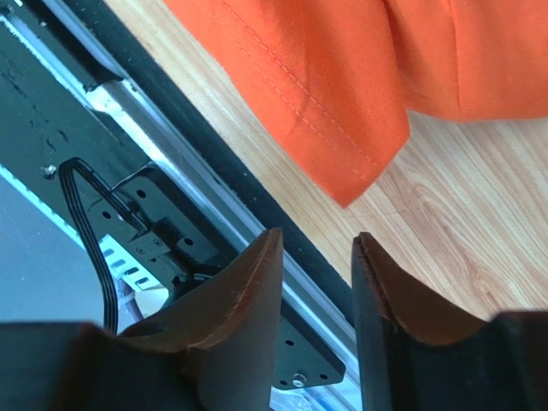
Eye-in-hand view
Looking at this photo, what's the depth of the point at (176,262) (cm)? Leave out the unit.
31.4

Tell me how far into the scene the point at (437,270) sits, measured from the camera. In cm, please. Leave out the unit.
24.5

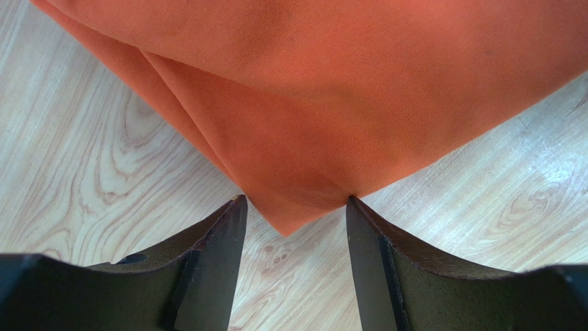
Looking at this photo, what's the depth of the point at (101,144) (cm)? Leave out the unit.
14.6

Tell me how far into the scene the point at (539,77) sits, measured from the camera. In cm, please. Leave out the unit.
13.5

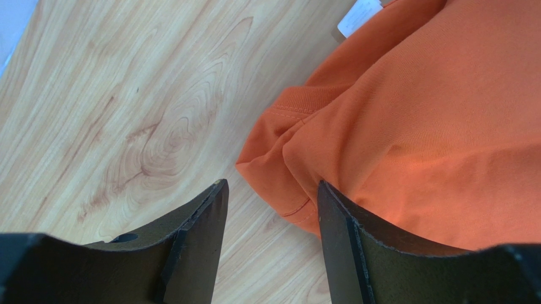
Looking at this photo, what's the depth of the point at (207,232) (cm)? Leave out the unit.
10.4

Tell me how far into the scene the point at (143,221) sits, measured from the camera. In cm, please. Leave out the unit.
24.1

